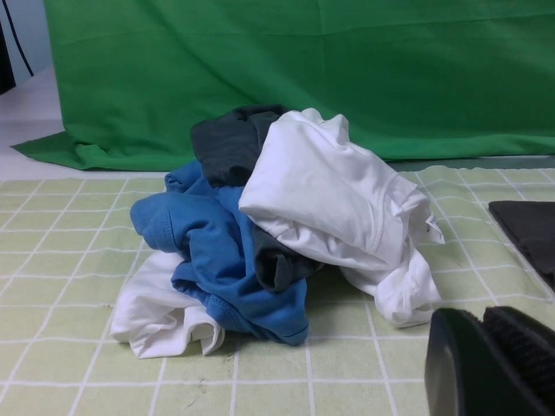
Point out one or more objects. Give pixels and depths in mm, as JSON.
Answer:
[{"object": "tablecloth", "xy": [17, 260], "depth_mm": 452}]

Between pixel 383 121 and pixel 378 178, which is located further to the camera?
pixel 383 121

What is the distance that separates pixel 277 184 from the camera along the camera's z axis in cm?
36.8

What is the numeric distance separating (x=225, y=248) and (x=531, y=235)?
286 mm

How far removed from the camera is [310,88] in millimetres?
634

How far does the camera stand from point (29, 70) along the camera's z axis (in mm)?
1280

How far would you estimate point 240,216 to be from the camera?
38.2 centimetres

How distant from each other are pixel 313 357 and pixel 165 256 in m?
0.133

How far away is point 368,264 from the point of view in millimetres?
381

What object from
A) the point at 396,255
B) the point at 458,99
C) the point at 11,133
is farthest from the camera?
the point at 11,133

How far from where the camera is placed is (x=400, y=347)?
0.352 metres

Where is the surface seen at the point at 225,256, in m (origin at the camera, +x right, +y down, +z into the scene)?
(-0.035, 0.033, 0.348)

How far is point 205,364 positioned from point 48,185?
0.351 metres

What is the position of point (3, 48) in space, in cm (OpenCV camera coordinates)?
(-61.2, -35.6, 117.2)

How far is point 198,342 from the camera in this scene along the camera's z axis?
35.6cm

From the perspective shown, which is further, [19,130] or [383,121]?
[19,130]

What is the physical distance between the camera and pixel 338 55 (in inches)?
24.22

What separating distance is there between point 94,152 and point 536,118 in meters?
0.542
